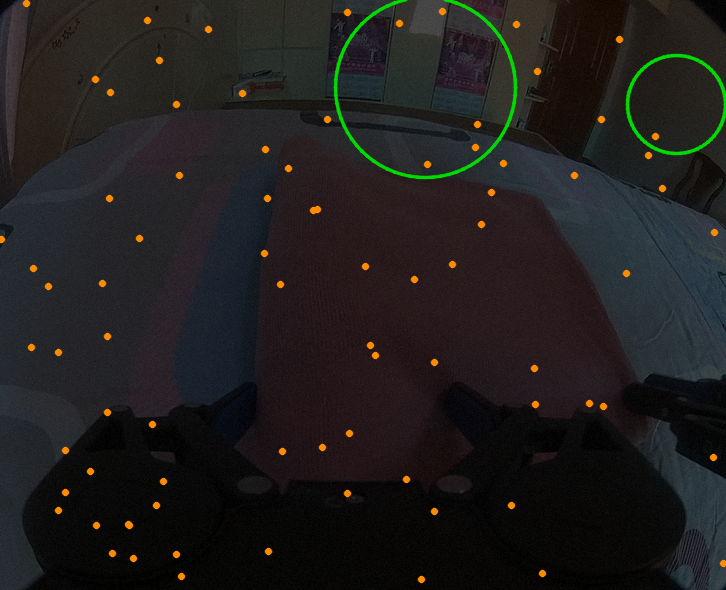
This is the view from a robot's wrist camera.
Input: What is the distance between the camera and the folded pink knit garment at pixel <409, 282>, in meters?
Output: 0.160 meters.
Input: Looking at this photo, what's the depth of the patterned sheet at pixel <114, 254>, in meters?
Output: 0.225 meters.
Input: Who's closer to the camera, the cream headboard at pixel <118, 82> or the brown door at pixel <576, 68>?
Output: The cream headboard.
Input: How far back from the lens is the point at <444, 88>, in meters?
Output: 1.983 meters.
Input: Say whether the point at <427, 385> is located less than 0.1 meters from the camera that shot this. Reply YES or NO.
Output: NO.
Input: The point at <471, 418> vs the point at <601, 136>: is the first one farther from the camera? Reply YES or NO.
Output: NO.
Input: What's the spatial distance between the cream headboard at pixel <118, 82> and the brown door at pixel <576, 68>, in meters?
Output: 3.520 meters.
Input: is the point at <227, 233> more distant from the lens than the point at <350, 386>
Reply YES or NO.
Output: YES.
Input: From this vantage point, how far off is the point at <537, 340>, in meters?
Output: 0.164 meters.
